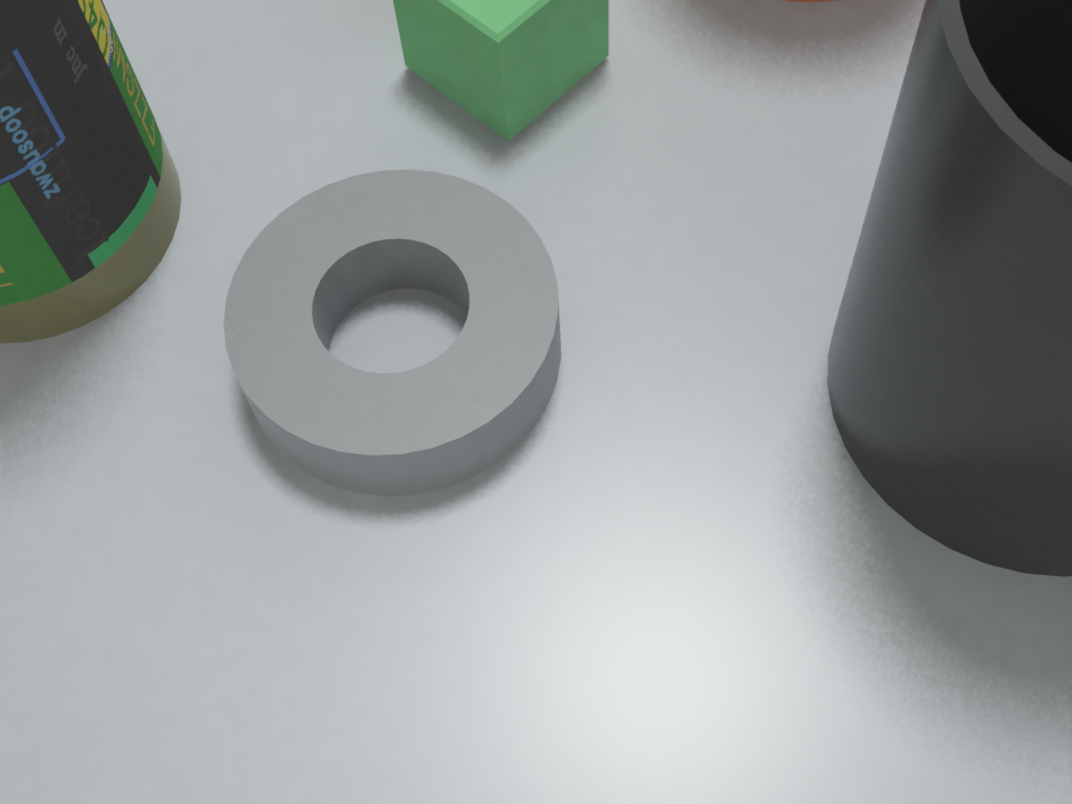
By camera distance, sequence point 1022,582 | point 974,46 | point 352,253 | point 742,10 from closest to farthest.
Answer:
point 974,46, point 1022,582, point 352,253, point 742,10

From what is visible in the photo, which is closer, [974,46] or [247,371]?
[974,46]

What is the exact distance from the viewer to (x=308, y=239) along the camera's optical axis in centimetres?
28.5

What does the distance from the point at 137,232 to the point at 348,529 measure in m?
0.081

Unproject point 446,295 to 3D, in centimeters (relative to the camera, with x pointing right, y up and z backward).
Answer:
(-2.0, 2.3, -29.8)

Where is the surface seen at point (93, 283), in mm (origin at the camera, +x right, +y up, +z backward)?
(-94, 25, -292)

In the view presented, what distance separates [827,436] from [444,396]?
0.258ft

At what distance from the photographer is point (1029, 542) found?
9.92 inches

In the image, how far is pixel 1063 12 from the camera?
24.2 cm

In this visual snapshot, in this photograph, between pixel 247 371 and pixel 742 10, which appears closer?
pixel 247 371

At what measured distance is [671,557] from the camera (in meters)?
0.269

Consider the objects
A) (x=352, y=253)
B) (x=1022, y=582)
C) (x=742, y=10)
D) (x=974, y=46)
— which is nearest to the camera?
(x=974, y=46)

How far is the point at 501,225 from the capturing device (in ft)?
0.933

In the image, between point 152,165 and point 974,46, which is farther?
point 152,165

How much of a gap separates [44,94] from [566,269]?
112 millimetres

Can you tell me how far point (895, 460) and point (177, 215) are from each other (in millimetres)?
167

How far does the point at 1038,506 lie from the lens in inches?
9.42

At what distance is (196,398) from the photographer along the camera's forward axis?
11.43 inches

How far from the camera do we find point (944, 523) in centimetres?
26.0

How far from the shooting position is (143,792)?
0.826 ft

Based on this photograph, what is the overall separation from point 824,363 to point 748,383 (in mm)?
17

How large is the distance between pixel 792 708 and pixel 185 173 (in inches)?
7.14

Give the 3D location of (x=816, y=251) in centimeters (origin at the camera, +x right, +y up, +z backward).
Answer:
(6.2, 3.3, -30.1)
